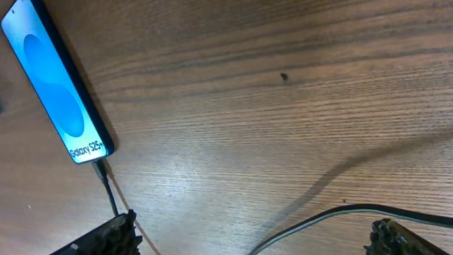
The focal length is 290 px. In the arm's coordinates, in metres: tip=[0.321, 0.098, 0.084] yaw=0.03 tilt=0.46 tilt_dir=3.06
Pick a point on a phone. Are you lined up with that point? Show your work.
Phone: at (26, 25)
Where the gripper would land: (324, 133)
Offset right in the picture ≈ -0.276 m
Offset up in the picture ≈ 0.058 m
Picture right, in the arm's axes = (cos(yaw), sin(yaw)) = (cos(0.03), sin(0.03)) = (1.000, 0.030)
Picture up, in the arm's axes = (-sin(yaw), cos(yaw)) = (-0.030, 1.000)
Move = offset right × picture right + offset up × picture up = -0.276 × (1.000, 0.030) + 0.058 × (-0.030, 1.000) = (-0.278, 0.050) m
Goal = tip + move = (0.321, 0.098) + (-0.278, 0.050) = (0.043, 0.148) m
Length of the move = √((-0.278)² + 0.050²) = 0.282 m
Lined up (within 0.02 m)? 0.282 ≥ 0.02, so no
